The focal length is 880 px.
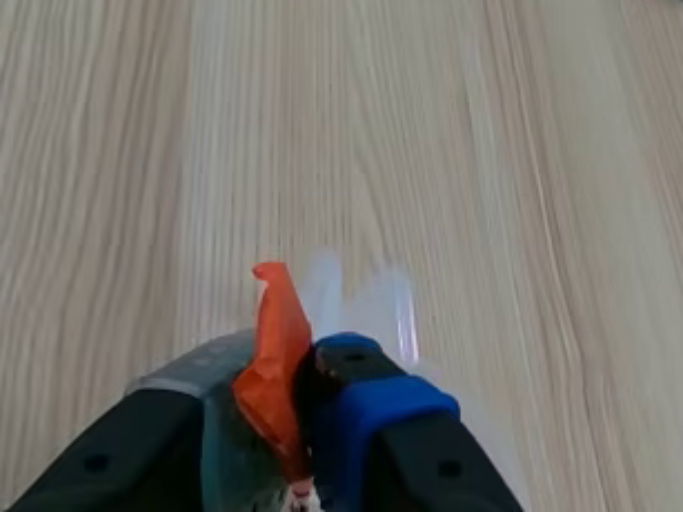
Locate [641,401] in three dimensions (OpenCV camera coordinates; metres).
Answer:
(0.134, 0.065, 0.379)

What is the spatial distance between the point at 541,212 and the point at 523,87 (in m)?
0.082

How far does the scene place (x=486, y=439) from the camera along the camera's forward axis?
1.115 feet

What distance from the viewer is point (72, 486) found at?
0.085 m

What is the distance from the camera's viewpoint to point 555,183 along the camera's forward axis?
17.22 inches

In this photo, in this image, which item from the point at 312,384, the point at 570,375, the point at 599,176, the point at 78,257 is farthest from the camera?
the point at 599,176

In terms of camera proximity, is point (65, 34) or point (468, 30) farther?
point (468, 30)

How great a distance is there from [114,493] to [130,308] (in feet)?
0.787

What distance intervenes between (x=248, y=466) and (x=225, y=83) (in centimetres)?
29.8

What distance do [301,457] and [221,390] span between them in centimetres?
2.2

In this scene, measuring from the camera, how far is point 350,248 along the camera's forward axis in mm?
369

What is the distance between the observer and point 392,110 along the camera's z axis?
16.68 inches

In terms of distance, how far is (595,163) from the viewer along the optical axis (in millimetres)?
456

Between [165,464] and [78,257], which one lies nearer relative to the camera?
[165,464]

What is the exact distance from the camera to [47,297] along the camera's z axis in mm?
310

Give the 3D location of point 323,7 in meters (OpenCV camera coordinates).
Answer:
(-0.008, -0.121, 0.446)

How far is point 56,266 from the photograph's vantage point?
317 millimetres

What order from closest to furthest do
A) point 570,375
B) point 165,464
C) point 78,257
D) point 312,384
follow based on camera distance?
point 165,464 → point 312,384 → point 78,257 → point 570,375

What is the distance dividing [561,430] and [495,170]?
13.6 centimetres

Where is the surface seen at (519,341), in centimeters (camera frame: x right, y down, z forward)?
(7.7, 3.7, 37.4)

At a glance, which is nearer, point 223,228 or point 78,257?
point 78,257

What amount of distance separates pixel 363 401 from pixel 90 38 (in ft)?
1.038

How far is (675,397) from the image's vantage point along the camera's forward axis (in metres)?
0.388
